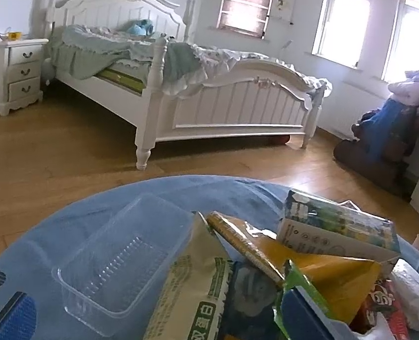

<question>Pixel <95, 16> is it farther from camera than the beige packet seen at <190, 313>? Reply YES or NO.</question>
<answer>YES.</answer>
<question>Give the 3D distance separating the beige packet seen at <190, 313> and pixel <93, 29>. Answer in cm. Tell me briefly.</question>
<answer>Roughly 317 centimeters in a straight line.</answer>
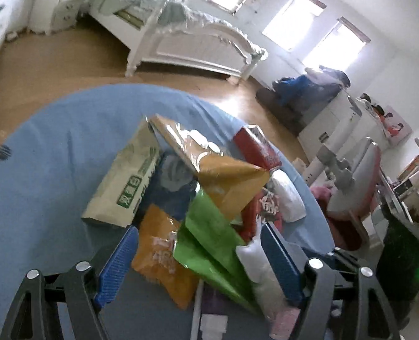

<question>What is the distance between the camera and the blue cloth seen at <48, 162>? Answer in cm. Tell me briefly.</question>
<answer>I'd estimate 13 centimeters.</answer>
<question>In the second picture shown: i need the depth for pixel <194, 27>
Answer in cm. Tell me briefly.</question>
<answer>Around 126 centimeters.</answer>
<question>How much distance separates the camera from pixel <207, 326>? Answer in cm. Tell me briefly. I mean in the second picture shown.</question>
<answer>I'd say 13 centimeters.</answer>
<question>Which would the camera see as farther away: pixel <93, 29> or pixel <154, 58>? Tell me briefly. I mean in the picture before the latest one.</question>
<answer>Looks like pixel <93, 29>.</answer>
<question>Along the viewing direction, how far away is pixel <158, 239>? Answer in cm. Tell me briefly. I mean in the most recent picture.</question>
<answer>I'd say 14 centimeters.</answer>
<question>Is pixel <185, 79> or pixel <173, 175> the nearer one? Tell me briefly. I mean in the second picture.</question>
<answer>Pixel <173, 175> is in front.</answer>
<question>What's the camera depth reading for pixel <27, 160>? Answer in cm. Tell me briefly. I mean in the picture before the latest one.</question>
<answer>About 143 centimeters from the camera.</answer>
